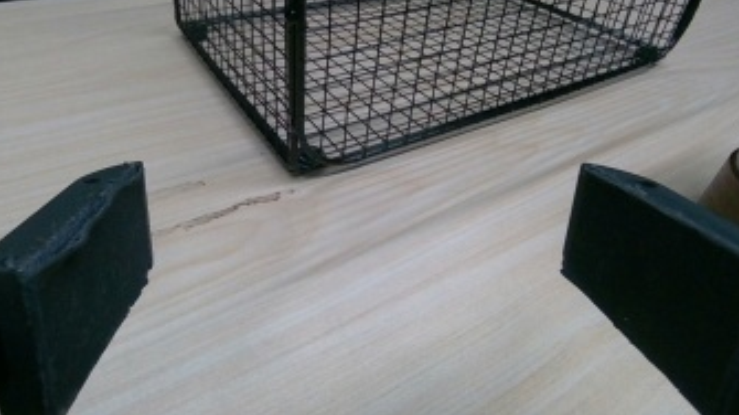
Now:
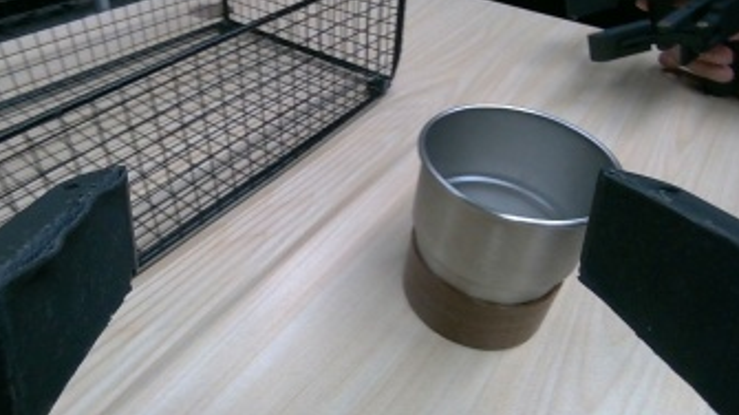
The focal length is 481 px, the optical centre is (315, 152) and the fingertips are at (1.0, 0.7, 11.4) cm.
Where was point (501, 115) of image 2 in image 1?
out of view
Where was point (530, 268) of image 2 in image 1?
out of view
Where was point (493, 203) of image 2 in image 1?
out of view
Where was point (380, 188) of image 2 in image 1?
[659, 139]
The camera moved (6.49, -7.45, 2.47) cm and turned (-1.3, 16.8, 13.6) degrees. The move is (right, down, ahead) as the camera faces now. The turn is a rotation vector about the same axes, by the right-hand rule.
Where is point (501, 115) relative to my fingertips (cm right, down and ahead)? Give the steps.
Match in image 1: out of view, so can't triangulate
Depth ≈ 22.3 cm
Right of the camera = (x − centre x) × depth / focal length = (501 − 315) × 22.3 / 481 = 8.6 cm
Down from the camera = (y − centre y) × depth / focal length = (115 − 152) × 22.3 / 481 = -1.7 cm
Offset = (right, down, depth) − fingertips = (8.6, -1.7, 22.3) − (1.0, 0.7, 11.4) = (7.6, -2.4, 10.9) cm
Would the fingertips close on that exact spot? no
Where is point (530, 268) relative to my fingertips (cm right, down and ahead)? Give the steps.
Match in image 1: out of view, so can't triangulate
Depth ≈ 17.4 cm
Right of the camera = (x − centre x) × depth / focal length = (530 − 315) × 17.4 / 481 = 7.8 cm
Down from the camera = (y − centre y) × depth / focal length = (268 − 152) × 17.4 / 481 = 4.2 cm
Offset = (right, down, depth) − fingertips = (7.8, 4.2, 17.4) − (1.0, 0.7, 11.4) = (6.8, 3.5, 6.0) cm
Would the fingertips close on that exact spot? no
